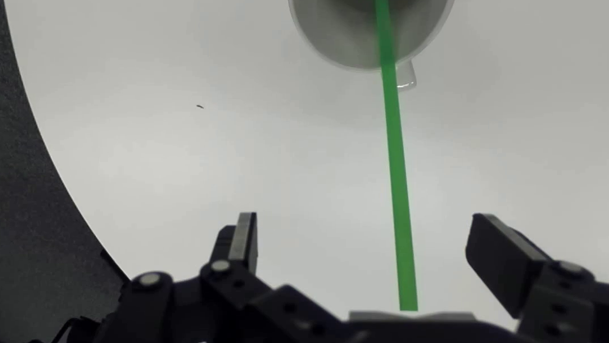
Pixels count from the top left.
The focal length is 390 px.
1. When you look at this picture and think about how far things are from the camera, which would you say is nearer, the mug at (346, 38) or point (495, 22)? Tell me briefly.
The mug at (346, 38), by the look of it.
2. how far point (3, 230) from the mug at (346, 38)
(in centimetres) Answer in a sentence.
It's about 250.9 centimeters.
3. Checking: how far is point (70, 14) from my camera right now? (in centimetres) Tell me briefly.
37.1 centimeters, roughly.
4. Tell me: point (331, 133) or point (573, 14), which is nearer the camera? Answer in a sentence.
That would be point (573, 14).
